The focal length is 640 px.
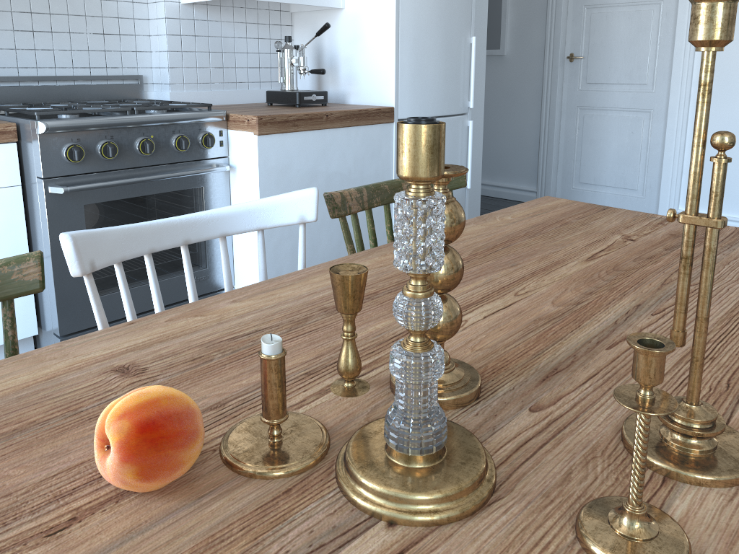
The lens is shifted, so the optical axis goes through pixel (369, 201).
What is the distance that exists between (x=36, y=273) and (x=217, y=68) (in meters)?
2.34

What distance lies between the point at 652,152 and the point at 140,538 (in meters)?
4.51

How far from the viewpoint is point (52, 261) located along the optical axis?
2068mm

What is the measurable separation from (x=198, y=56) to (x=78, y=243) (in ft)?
7.34

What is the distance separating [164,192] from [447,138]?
1.48m

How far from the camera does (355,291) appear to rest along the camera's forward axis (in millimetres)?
661

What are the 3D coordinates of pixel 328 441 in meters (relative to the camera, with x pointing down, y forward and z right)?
(0.22, 0.59, -0.04)

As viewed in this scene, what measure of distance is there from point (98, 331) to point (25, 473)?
0.30m

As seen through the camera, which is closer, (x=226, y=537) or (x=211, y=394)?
(x=226, y=537)

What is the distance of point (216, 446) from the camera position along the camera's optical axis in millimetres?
592

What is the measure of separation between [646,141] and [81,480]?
451 cm

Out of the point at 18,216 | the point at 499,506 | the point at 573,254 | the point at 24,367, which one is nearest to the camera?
the point at 499,506

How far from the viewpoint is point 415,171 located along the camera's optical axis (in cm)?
48

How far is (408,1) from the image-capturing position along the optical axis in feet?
9.42

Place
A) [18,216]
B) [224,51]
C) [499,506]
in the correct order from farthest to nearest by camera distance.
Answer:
[224,51] > [18,216] > [499,506]

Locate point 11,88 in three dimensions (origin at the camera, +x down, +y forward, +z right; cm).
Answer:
(-44, 249, -140)

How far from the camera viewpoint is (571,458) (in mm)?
574

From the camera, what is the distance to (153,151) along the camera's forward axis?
88.9 inches

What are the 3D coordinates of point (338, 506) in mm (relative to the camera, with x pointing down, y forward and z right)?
(246, 513, -25)

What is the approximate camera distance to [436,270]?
1.65ft

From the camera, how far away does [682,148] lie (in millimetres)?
4194

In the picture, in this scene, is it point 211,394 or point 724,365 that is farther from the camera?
point 724,365

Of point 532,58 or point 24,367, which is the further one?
point 532,58
